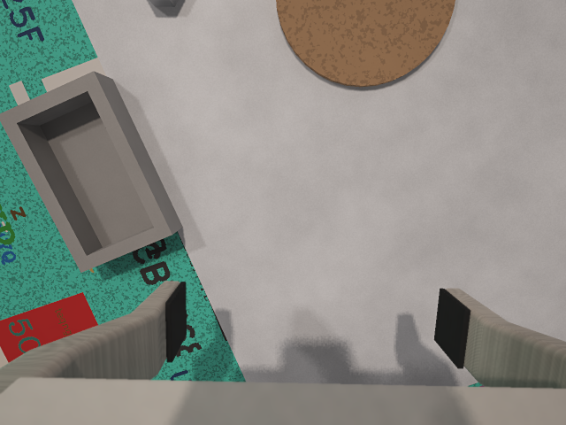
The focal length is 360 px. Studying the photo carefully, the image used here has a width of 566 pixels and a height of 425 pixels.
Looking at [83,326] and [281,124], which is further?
[83,326]

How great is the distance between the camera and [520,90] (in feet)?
0.669

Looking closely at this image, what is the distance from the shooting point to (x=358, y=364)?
23.3 cm

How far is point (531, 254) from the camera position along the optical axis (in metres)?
0.220

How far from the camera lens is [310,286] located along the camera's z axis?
0.224 m

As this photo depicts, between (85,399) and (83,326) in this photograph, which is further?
(83,326)

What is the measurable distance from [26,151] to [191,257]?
10.4cm

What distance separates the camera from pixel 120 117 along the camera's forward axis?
0.630 feet

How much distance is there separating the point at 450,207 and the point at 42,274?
25.5 centimetres

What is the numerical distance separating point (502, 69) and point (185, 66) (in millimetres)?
179

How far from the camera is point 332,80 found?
0.653ft

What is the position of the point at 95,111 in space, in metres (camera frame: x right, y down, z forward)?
(-0.106, -0.057, 0.203)

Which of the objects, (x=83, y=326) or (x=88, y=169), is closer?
(x=88, y=169)

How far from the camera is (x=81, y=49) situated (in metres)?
0.201

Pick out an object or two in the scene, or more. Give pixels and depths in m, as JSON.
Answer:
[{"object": "tray", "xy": [91, 170], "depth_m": 0.209}]

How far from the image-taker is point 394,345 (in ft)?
0.756

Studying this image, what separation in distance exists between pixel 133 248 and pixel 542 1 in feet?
0.862

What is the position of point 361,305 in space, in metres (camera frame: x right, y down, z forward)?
(0.049, 0.059, 0.226)
